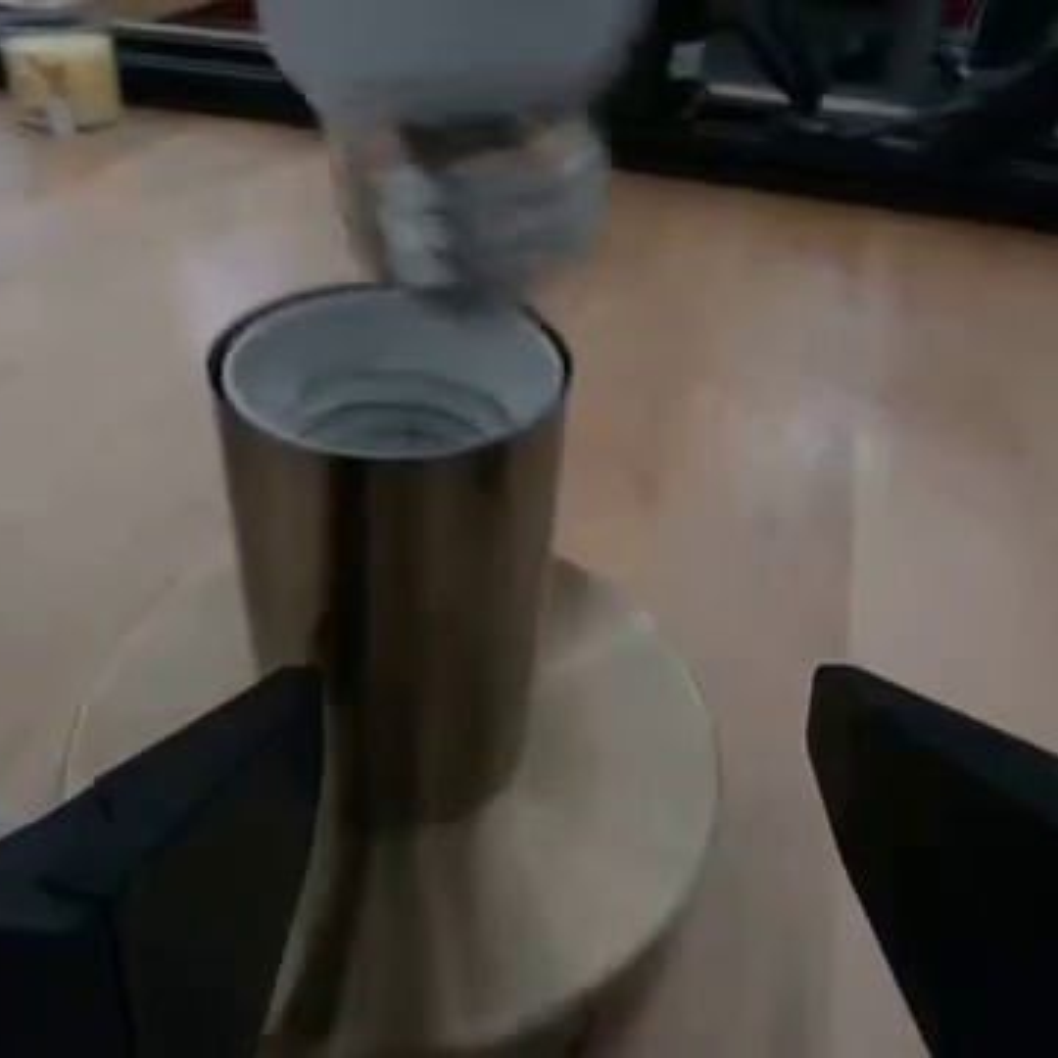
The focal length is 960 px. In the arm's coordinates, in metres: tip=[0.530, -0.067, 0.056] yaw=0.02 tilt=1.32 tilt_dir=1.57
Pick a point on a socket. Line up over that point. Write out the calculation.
Socket: pixel (386, 559)
Where the gripper would land: (530, 896)
Offset right in the picture ≈ -0.022 m
Offset up in the picture ≈ 0.005 m
Picture right, in the arm's axes = (cos(yaw), sin(yaw)) = (cos(0.02), sin(0.02)) = (1.000, 0.020)
Picture up, in the arm's axes = (-sin(yaw), cos(yaw)) = (-0.020, 1.000)
Move = offset right × picture right + offset up × picture up = -0.022 × (1.000, 0.020) + 0.005 × (-0.020, 1.000) = (-0.022, 0.005) m
Goal = tip + move = (0.530, -0.067) + (-0.022, 0.005) = (0.508, -0.062) m
Length of the move = √((-0.022)² + 0.005²) = 0.023 m
Lined up already (within 0.02 m)? 0.023 ≥ 0.02, so no
